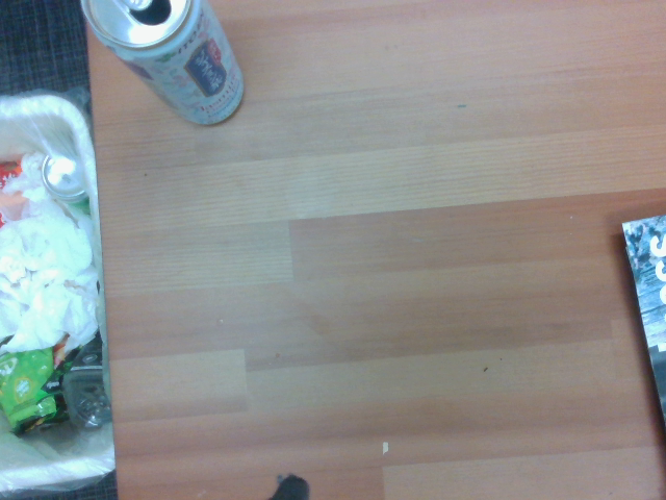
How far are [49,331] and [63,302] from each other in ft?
0.096

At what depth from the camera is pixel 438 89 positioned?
1.460ft

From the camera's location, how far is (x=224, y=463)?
43.0 centimetres

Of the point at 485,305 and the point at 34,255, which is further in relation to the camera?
the point at 34,255

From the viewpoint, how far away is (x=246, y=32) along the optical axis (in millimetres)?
448

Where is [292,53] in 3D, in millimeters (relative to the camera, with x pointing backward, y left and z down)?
(-447, 29, -134)

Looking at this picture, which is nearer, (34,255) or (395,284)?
(395,284)

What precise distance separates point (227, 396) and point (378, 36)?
271mm

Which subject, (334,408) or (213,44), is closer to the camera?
(213,44)

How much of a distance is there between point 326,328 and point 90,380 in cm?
29.1

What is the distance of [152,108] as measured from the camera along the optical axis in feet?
1.466

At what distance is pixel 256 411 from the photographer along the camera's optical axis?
0.432 meters

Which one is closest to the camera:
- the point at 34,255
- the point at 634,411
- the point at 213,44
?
the point at 213,44

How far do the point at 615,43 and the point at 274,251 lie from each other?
28.0cm

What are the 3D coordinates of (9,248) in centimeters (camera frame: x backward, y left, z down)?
(-61.3, 31.2, 0.5)

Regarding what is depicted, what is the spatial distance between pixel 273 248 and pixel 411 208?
10.1cm

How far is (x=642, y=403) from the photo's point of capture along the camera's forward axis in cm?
42.9

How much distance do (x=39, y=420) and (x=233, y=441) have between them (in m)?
0.284

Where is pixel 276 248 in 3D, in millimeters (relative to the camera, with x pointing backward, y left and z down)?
(-440, 40, 3)

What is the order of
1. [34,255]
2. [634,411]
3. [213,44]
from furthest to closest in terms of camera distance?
[34,255] > [634,411] > [213,44]

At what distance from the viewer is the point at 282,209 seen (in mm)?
442

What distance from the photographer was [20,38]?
90.9 cm

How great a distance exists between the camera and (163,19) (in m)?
0.313
